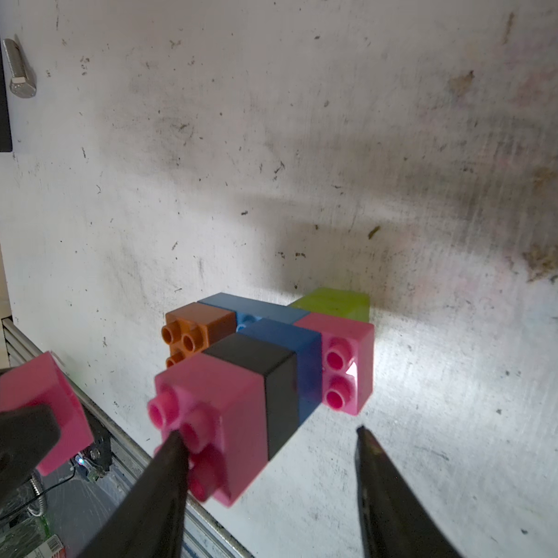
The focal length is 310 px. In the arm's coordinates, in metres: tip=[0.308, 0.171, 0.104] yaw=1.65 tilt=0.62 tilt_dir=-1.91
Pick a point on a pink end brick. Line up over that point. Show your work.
Pink end brick: pixel (348, 335)
Where the gripper would land: (337, 376)
Offset right in the image ≈ 0.000 m
Offset up in the image ≈ 0.015 m
Image right, in the arm's axes = (cos(yaw), sin(yaw)) = (cos(1.65), sin(1.65)) = (-0.079, 0.997)
Image up, in the arm's axes = (-sin(yaw), cos(yaw)) = (-0.997, -0.079)
Move = offset right × image right + offset up × image up = 0.000 × (-0.079, 0.997) + 0.015 × (-0.997, -0.079) = (-0.015, -0.001) m
New position = tip + move = (0.308, 0.171) + (-0.015, -0.001) = (0.293, 0.170) m
Distance to move = √((-0.015)² + (-0.001)²) = 0.015 m
Lined up already (within 0.02 m)? 0.015 < 0.02, so yes
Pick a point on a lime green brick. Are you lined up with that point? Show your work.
Lime green brick: pixel (326, 301)
Where the gripper would land: (337, 376)
Offset right in the image ≈ -0.024 m
Offset up in the image ≈ 0.018 m
Image right, in the arm's axes = (cos(yaw), sin(yaw)) = (cos(1.65), sin(1.65)) = (-0.079, 0.997)
Image up, in the arm's axes = (-sin(yaw), cos(yaw)) = (-0.997, -0.079)
Move = offset right × image right + offset up × image up = -0.024 × (-0.079, 0.997) + 0.018 × (-0.997, -0.079) = (-0.016, -0.025) m
New position = tip + move = (0.308, 0.171) + (-0.016, -0.025) = (0.292, 0.146) m
Distance to move = √((-0.016)² + (-0.025)²) = 0.030 m
Lined up (within 0.02 m)? 0.030 ≥ 0.02, so no
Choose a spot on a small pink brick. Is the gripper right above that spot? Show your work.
Small pink brick: pixel (31, 384)
Where the gripper would land: (337, 376)
Offset right in the image ≈ -0.113 m
Offset up in the image ≈ -0.006 m
Image right, in the arm's axes = (cos(yaw), sin(yaw)) = (cos(1.65), sin(1.65)) = (-0.079, 0.997)
Image up, in the arm's axes = (-sin(yaw), cos(yaw)) = (-0.997, -0.079)
Move = offset right × image right + offset up × image up = -0.113 × (-0.079, 0.997) + (-0.006) × (-0.997, -0.079) = (0.015, -0.112) m
New position = tip + move = (0.308, 0.171) + (0.015, -0.112) = (0.323, 0.059) m
Distance to move = √(0.015² + (-0.112)²) = 0.113 m
Lined up (within 0.02 m)? 0.113 ≥ 0.02, so no
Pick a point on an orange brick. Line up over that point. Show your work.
Orange brick: pixel (199, 324)
Where the gripper would land: (337, 376)
Offset right in the image ≈ -0.067 m
Offset up in the image ≈ 0.012 m
Image right, in the arm's axes = (cos(yaw), sin(yaw)) = (cos(1.65), sin(1.65)) = (-0.079, 0.997)
Image up, in the arm's axes = (-sin(yaw), cos(yaw)) = (-0.997, -0.079)
Move = offset right × image right + offset up × image up = -0.067 × (-0.079, 0.997) + 0.012 × (-0.997, -0.079) = (-0.007, -0.068) m
New position = tip + move = (0.308, 0.171) + (-0.007, -0.068) = (0.301, 0.103) m
Distance to move = √((-0.007)² + (-0.068)²) = 0.068 m
Lined up already (within 0.02 m)? 0.068 ≥ 0.02, so no
